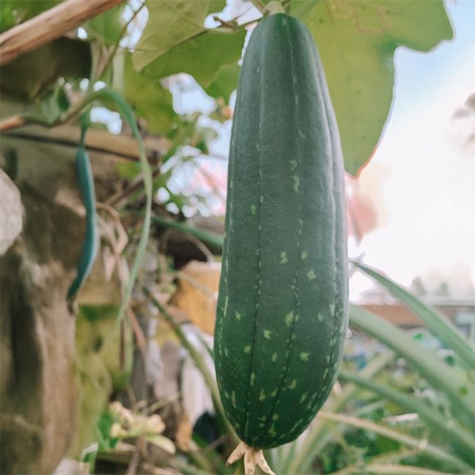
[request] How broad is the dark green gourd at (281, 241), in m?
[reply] 0.076
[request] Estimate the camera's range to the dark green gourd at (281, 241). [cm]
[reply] 54.4
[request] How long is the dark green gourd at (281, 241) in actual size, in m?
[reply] 0.270
